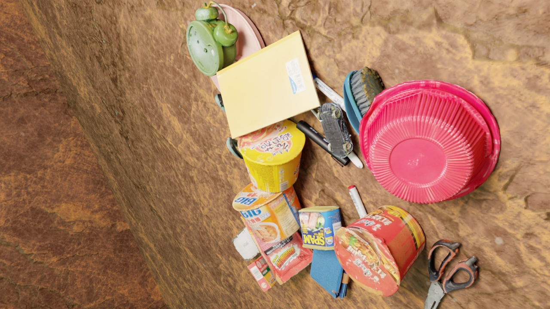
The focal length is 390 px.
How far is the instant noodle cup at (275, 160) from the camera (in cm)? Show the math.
Opposite edges: (244, 162), (305, 139)
Real size across the view ≈ 13.9 cm
Size in the image = √((305 − 244)² + (162 − 139)²) = 65 px
Distance = focal length × real size / size in the image = 390 × 13.9 / 65 = 83.4 cm
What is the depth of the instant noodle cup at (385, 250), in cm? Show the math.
Opposite edges: (403, 209), (357, 284)
Real size across the view ≈ 15.7 cm
Size in the image = √((403 − 357)² + (284 − 209)²) = 88 px
Distance = focal length × real size / size in the image = 390 × 15.7 / 88 = 69.6 cm
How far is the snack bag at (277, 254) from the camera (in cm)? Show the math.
Opposite edges: (250, 231), (282, 284)
Real size across the view ≈ 16.0 cm
Size in the image = √((282 − 250)² + (284 − 231)²) = 62 px
Distance = focal length × real size / size in the image = 390 × 16.0 / 62 = 100.6 cm
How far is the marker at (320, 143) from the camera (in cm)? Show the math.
Opposite edges: (298, 122), (347, 164)
Real size across the view ≈ 12.8 cm
Size in the image = √((347 − 298)² + (164 − 122)²) = 65 px
Distance = focal length × real size / size in the image = 390 × 12.8 / 65 = 76.8 cm
